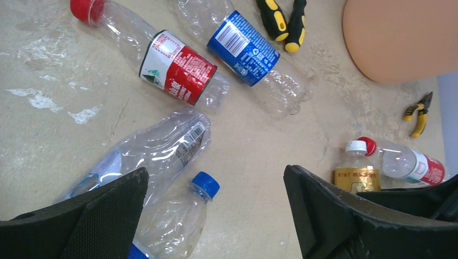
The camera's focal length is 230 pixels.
Question: If you faced the camera, which of your ears, right or left, would be nearer to the red cap at [371, 144]?
A. left
B. right
Answer: A. left

Question: Would the red cap at [371, 144] be in the half of this photo touching the neighbouring image if the neighbour went on the left?
A. no
B. yes
Answer: A. no

